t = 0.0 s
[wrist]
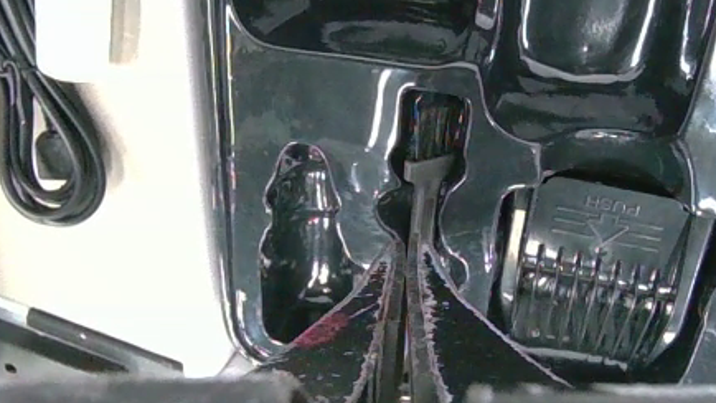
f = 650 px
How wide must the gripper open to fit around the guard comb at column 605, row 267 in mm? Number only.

45

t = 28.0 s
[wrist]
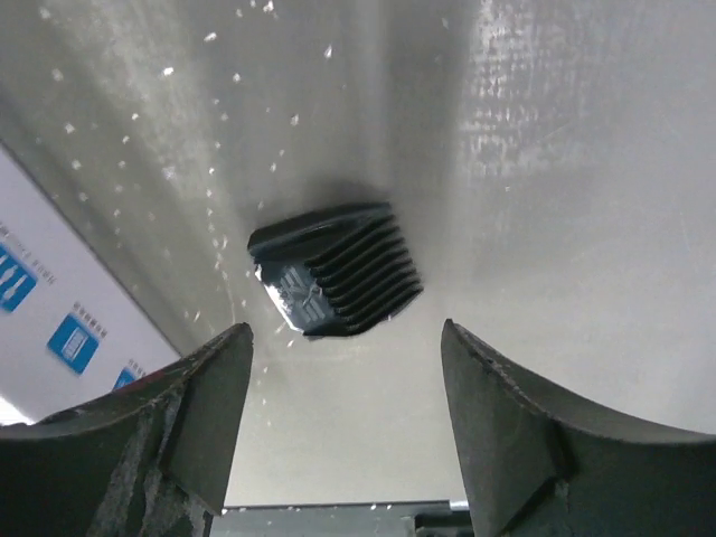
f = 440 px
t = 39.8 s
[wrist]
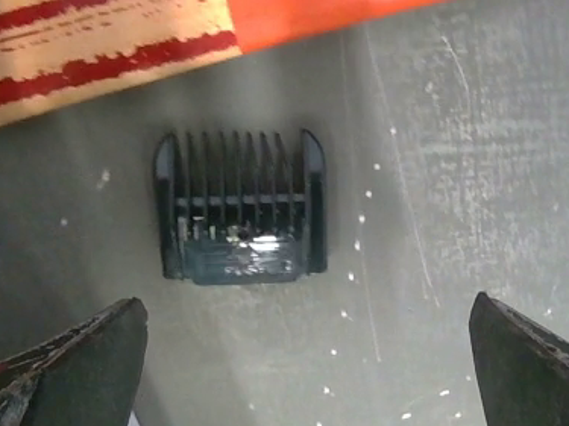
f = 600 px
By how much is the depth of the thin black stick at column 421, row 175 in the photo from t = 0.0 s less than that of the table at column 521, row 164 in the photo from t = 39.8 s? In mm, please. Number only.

30

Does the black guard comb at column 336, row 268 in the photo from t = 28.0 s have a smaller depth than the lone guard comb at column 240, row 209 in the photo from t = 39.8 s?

Yes

